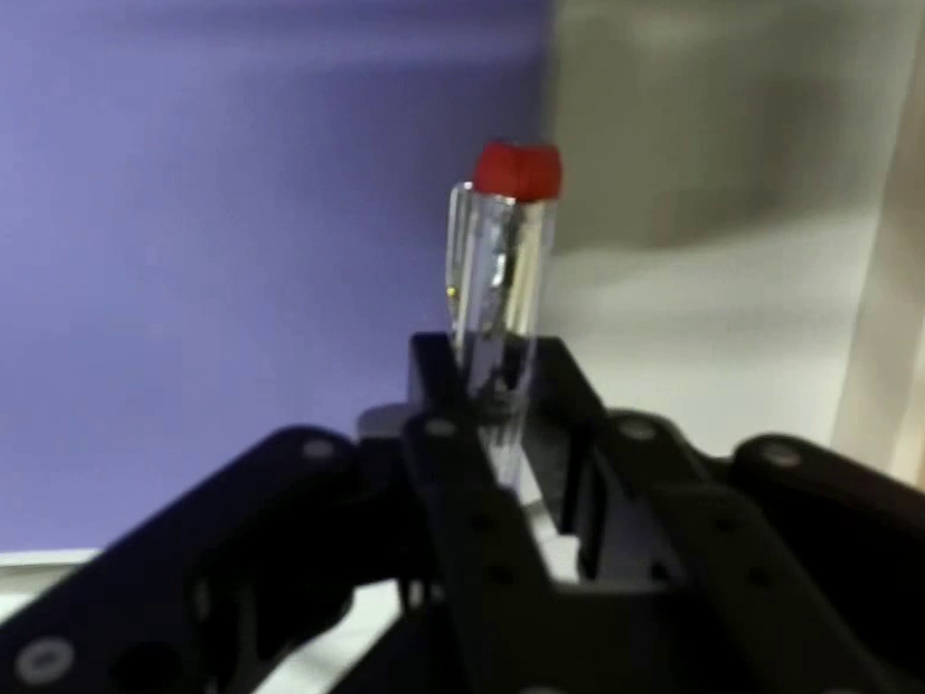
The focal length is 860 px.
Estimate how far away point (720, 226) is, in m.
0.21
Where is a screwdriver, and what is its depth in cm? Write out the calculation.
Pixel: (504, 264)
Opposite edges: (448, 304), (536, 316)
Span in pixels = √((536 - 448)² + (316 - 304)²) = 89 px
True span ≈ 1.6 cm
Depth = focal length × true span / span in pixels = 860 × 1.6 / 89 = 15.5 cm
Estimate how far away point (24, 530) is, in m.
0.24
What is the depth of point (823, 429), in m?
0.23
